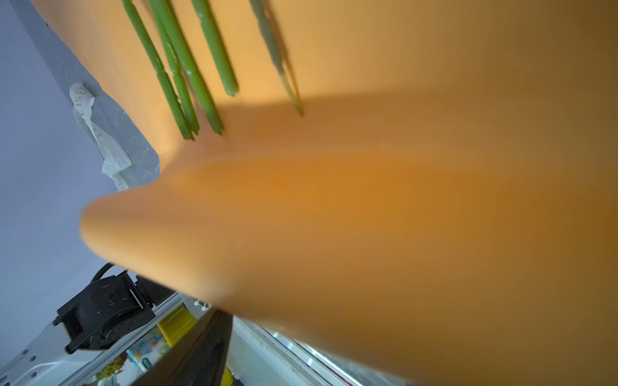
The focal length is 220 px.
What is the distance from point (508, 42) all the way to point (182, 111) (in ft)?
0.47

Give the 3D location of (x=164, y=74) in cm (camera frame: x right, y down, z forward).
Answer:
(-8.4, -6.0, 12.3)

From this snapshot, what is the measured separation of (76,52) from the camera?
0.25 metres

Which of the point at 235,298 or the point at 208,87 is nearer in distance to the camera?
the point at 235,298

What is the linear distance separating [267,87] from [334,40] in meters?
0.04

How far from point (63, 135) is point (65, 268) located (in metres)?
0.30

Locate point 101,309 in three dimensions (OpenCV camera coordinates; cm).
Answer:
(-30.0, 16.5, 30.8)

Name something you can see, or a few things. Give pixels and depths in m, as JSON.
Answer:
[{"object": "paper", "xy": [112, 153], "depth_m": 0.345}]

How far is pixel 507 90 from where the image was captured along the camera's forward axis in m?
0.05

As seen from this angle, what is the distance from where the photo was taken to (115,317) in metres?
0.31

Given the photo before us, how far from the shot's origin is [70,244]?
1.714ft

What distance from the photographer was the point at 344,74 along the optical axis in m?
0.07

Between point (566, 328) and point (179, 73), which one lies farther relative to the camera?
point (179, 73)

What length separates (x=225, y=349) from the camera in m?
0.09

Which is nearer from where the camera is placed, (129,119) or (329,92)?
(329,92)

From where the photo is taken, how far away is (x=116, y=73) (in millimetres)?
196

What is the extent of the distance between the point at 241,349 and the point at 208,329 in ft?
1.33

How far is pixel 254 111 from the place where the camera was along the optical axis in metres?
0.10
